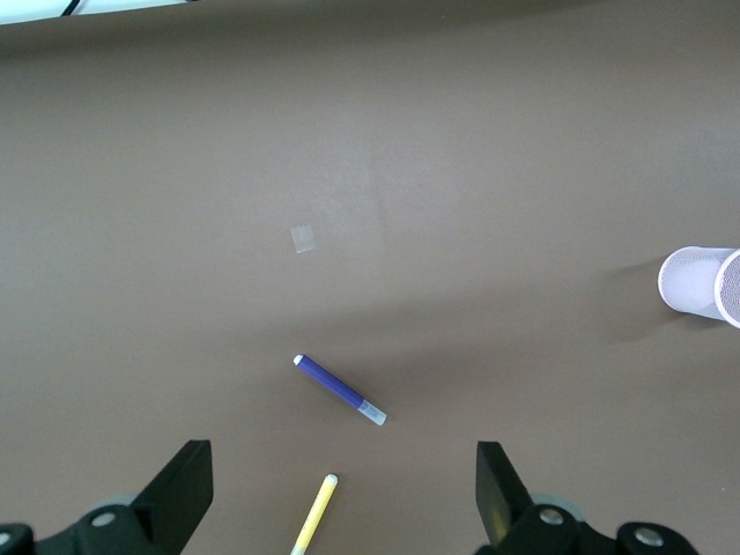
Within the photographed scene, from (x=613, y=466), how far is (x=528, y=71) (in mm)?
499

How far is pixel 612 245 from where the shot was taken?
54.0cm

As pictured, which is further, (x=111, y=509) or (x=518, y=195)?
(x=518, y=195)

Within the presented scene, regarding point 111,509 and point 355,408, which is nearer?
point 111,509

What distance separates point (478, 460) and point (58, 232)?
22.34 inches

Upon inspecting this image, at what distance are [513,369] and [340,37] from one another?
443 mm

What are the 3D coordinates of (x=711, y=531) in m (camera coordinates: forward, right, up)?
(0.577, 0.438, -0.322)

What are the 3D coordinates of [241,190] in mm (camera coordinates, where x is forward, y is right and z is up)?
(524, -155, 108)

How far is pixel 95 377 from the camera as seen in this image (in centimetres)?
54.1

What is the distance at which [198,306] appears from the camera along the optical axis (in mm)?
536

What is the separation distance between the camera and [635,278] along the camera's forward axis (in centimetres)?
54.5

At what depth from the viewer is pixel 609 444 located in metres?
0.56

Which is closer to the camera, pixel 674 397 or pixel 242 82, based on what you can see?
pixel 242 82

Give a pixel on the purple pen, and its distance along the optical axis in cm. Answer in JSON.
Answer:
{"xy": [338, 390], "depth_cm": 53.9}

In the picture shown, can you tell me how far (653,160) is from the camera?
531 mm

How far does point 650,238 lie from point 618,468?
0.29 metres

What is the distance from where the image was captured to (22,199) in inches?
20.45

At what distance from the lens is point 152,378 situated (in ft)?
1.78
